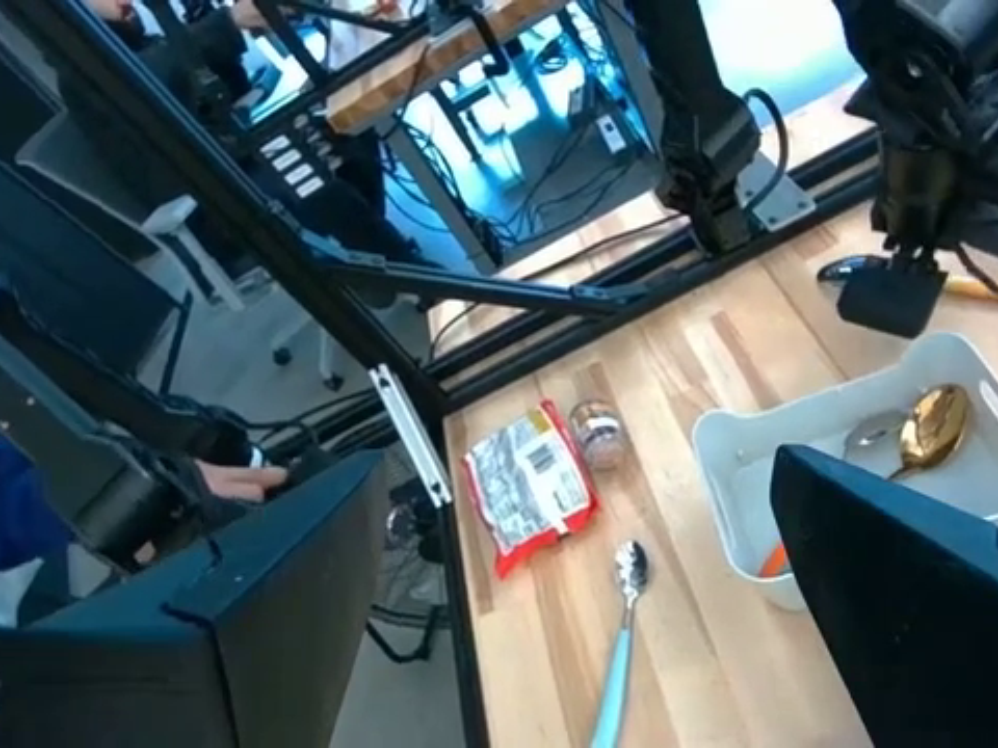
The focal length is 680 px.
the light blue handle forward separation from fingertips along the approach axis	0.280 meters
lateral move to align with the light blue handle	Right by 0.052 meters
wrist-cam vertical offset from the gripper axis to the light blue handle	Down by 0.334 meters
